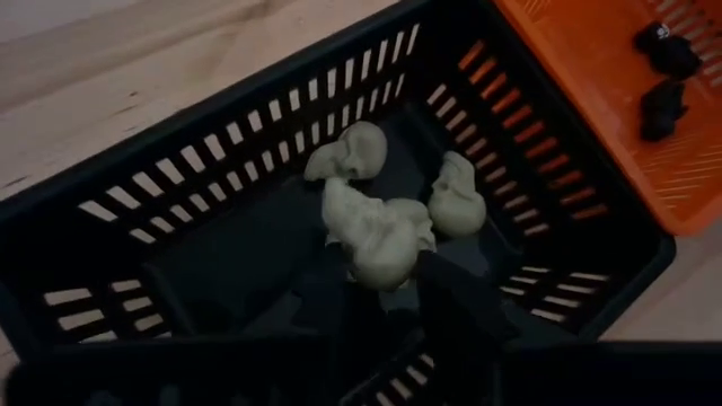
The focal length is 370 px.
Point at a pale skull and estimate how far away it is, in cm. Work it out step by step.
Pixel: (350, 158)
Edges: (315, 151), (386, 150)
Span in the image = √((386 - 315)² + (151 - 150)²) = 71 px
Actual span ≈ 2.8 cm
Distance from the camera = focal length · actual span / span in the image = 370 · 2.8 / 71 = 14.6 cm
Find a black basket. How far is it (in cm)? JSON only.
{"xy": [156, 243], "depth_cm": 12.5}
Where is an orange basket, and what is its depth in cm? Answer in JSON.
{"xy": [578, 33], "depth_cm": 19.5}
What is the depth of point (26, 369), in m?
0.035
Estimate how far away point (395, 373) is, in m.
0.131
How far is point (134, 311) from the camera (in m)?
0.110
